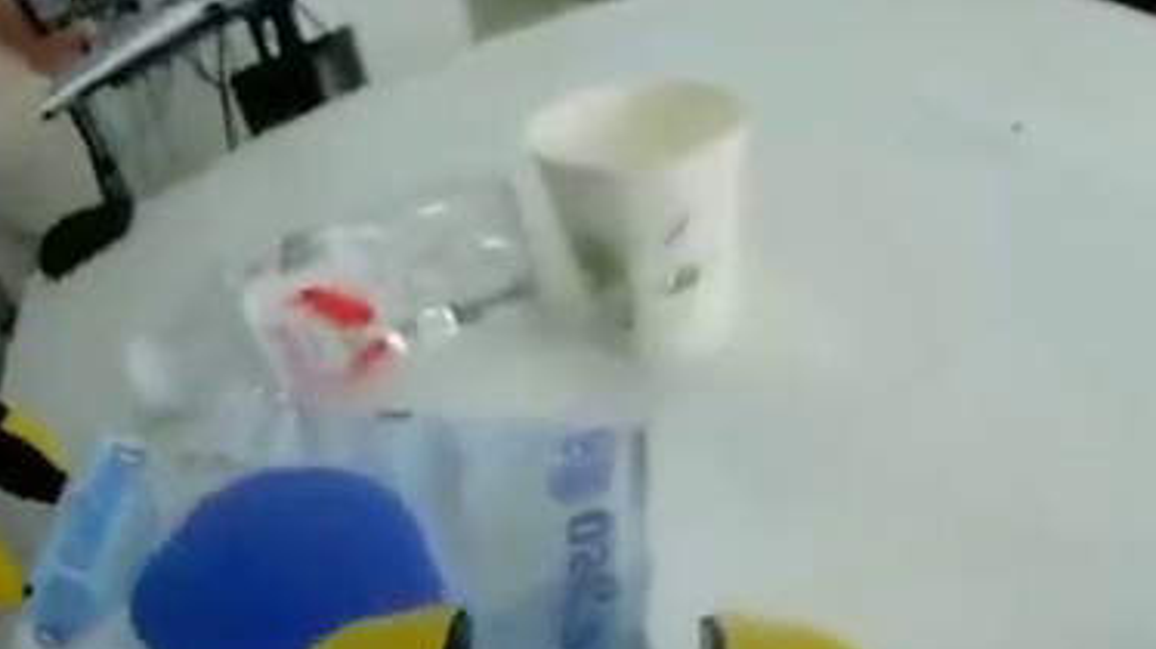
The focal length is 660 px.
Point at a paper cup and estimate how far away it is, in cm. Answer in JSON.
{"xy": [678, 159], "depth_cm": 18.3}
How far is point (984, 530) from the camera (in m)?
0.151
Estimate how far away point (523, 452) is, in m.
0.186
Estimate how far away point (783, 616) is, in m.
0.148
